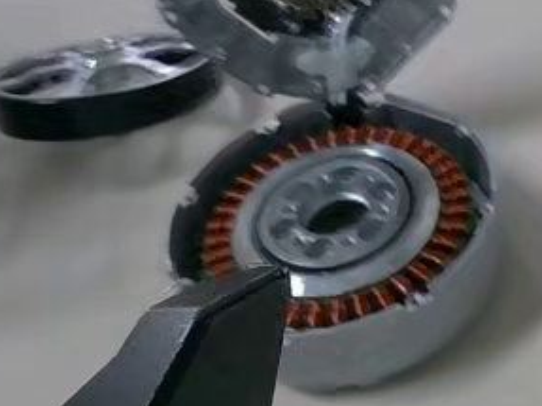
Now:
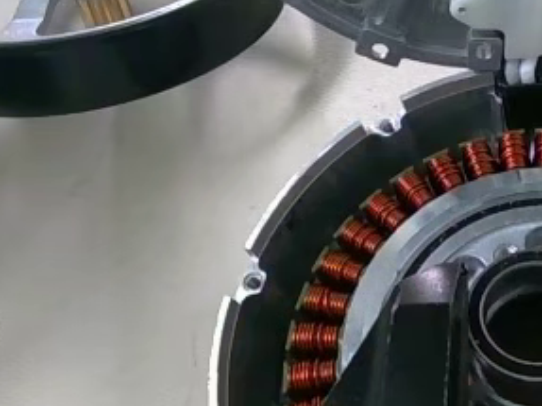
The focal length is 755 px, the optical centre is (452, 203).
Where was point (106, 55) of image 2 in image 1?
[122, 105]
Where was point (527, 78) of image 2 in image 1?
[342, 102]
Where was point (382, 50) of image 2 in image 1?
[265, 88]
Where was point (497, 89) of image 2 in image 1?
[327, 109]
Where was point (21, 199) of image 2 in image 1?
[62, 202]
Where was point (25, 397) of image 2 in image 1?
[61, 294]
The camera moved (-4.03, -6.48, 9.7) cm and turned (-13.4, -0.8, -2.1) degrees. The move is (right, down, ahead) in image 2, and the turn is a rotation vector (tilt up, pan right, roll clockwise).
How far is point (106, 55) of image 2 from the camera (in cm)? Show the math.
Match in image 1: (122, 105)
Lens distortion: small
Without the rotation = (122, 105) rotated by (13.4, 0.8, 2.1) degrees = (122, -95)
Parallax in y = -95 − 55 = -150 px
Pixels from centre = -95 − 203 = -298 px
Depth = (focal length × move down − pixels from centre × move ahead) ÷ parallax = (755 × (-6.48) − (-298) × 9.7) ÷ (-150) = (-4892.4 − (-2890.6)) ÷ (-150) = -2001.8 ÷ (-150) = 13.3 cm
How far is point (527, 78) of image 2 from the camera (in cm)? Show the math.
Match in image 1: (342, 102)
Lens distortion: small
Without the rotation = (342, 102) rotated by (13.4, 0.8, 2.1) degrees = (354, -91)
Parallax in x = 354 − 527 = -173 px
Pixels from centre = 354 − 452 = -98 px
Depth = (focal length × move right − pixels from centre × move ahead) ÷ parallax = (755 × (-4.03) − (-98) × 9.7) ÷ (-173) = (-3042.65 − (-950.6)) ÷ (-173) = -2092.05 ÷ (-173) = 12.1 cm
